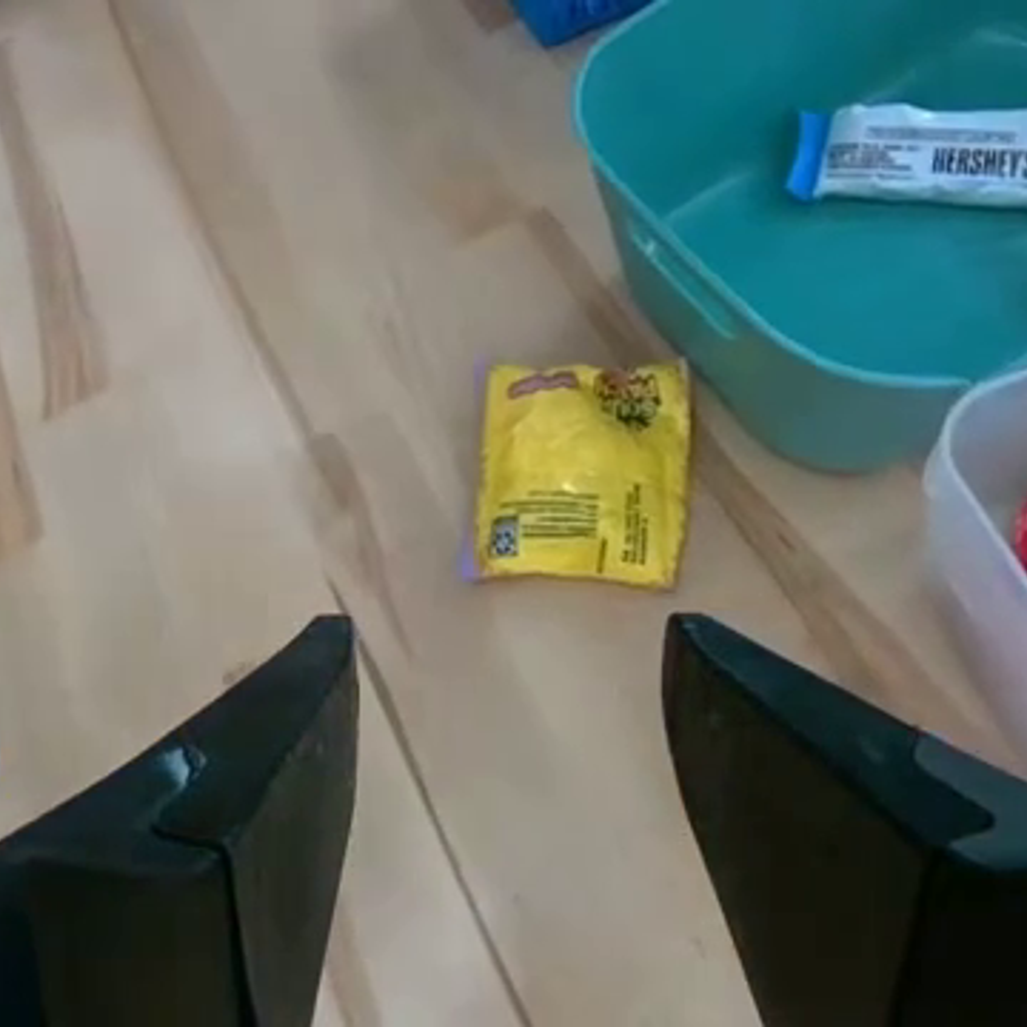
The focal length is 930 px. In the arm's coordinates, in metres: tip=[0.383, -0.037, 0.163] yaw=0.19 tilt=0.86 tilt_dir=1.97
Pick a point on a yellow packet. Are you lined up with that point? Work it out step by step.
Yellow packet: pixel (591, 472)
Where the gripper would land if lowered straight down: (631, 851)
Error right in the image ~ -0.001 m
Error up in the image ~ 0.105 m
Image right, in the arm's axes = (cos(yaw), sin(yaw)) = (cos(0.19), sin(0.19)) = (0.982, 0.189)
Image up, in the arm's axes = (-sin(yaw), cos(yaw)) = (-0.189, 0.982)
Move = error right * image right + error up * image up = -0.001 * (0.982, 0.189) + 0.105 * (-0.189, 0.982) = (-0.021, 0.103) m
Goal = tip + move = (0.383, -0.037) + (-0.021, 0.103) = (0.362, 0.066) m
Length of the move = sqrt((-0.021)**2 + 0.103**2) = 0.105 m
Lined up (within 0.02 m)? 0.105 >= 0.02, so no
